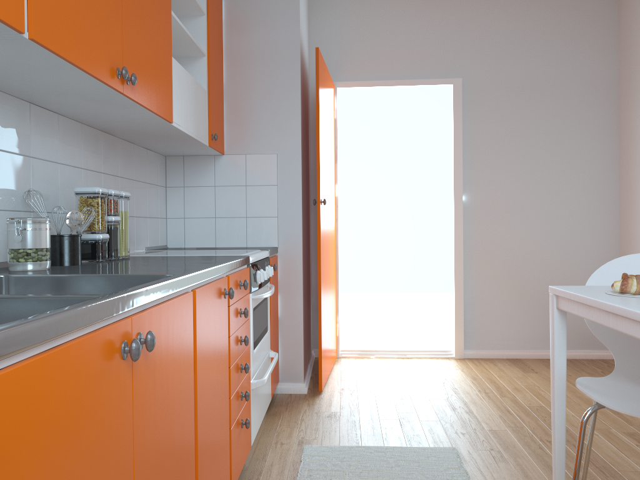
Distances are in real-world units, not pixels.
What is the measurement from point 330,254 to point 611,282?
6.32ft

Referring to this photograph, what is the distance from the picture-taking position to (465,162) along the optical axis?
408 cm

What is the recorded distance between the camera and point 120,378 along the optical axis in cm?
96

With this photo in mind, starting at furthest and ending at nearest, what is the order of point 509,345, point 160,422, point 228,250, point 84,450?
point 509,345
point 228,250
point 160,422
point 84,450

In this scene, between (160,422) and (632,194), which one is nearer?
(160,422)

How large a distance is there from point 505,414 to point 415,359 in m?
1.21

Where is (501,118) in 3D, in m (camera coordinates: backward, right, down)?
(-4.06, 1.45, -0.85)

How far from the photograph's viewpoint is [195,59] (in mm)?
2911

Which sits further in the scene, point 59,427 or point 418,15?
point 418,15

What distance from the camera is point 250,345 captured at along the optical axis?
2.30 meters

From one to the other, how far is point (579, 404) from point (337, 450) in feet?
4.84

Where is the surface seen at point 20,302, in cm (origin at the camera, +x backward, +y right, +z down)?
(-102, -52, 13)

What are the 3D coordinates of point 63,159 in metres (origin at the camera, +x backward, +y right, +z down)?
(-2.10, -0.91, -0.28)

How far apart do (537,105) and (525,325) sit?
162 cm

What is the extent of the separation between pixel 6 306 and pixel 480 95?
375 centimetres

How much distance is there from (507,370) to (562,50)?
91.4 inches

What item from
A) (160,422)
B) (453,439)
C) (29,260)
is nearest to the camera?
(160,422)

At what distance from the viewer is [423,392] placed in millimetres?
3247

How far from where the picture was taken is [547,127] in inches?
159

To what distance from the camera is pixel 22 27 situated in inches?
47.9

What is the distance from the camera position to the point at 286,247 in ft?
10.7

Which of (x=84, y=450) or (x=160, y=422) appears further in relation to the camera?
(x=160, y=422)

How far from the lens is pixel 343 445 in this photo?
248cm
